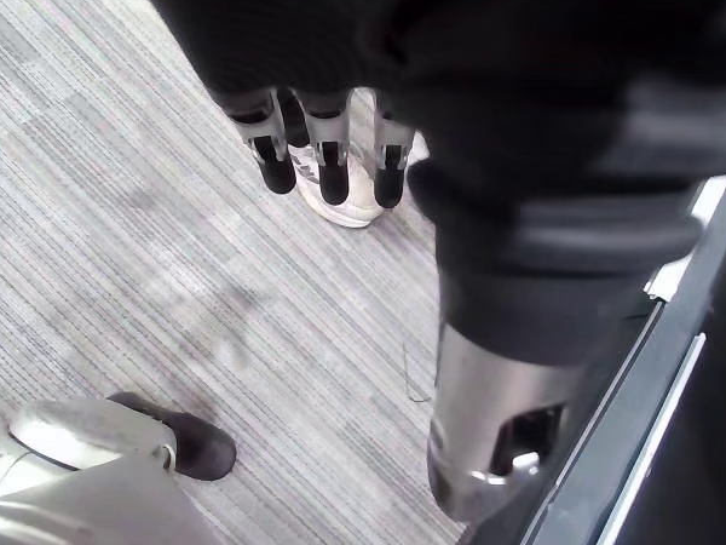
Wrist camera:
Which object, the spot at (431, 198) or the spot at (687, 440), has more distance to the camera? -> The spot at (687, 440).
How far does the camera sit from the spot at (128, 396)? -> ~20.2 inches.
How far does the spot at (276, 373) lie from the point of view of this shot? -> ~22.2 inches.
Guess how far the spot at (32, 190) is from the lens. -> ~21.6 inches.
